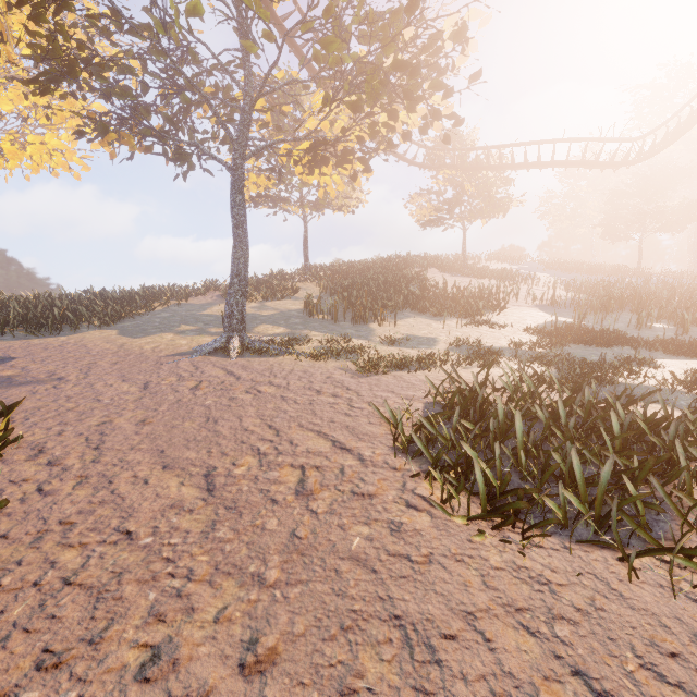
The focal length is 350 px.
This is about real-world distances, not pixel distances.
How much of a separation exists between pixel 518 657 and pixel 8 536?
4838 mm

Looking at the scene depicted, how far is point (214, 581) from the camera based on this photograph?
310 cm

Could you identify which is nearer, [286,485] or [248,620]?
[248,620]

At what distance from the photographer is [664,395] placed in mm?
8688

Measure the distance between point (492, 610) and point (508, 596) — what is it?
0.23 metres

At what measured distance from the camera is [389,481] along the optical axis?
4727 mm

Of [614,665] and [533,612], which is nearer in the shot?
[614,665]

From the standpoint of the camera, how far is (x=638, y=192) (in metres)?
38.1

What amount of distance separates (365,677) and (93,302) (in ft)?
71.2

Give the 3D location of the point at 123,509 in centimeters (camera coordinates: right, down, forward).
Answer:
(-259, 185, 401)

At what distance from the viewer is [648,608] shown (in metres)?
3.00

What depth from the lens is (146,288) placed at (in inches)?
893

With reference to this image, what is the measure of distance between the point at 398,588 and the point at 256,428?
386 cm

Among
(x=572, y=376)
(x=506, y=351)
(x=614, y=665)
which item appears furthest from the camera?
(x=506, y=351)

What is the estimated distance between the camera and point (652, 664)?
2572mm

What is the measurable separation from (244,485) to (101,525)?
1.53m

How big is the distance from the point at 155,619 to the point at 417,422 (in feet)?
13.9

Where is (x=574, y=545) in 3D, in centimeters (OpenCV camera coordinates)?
(239, 208, 369)

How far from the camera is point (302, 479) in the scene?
4.71 m

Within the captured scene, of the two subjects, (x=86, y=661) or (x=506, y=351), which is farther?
(x=506, y=351)

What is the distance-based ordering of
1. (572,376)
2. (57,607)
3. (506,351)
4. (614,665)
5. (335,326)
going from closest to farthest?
(614,665) < (57,607) < (572,376) < (506,351) < (335,326)

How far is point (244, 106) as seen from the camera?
41.2 ft

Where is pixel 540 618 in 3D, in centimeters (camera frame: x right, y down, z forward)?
(159, 223, 288)
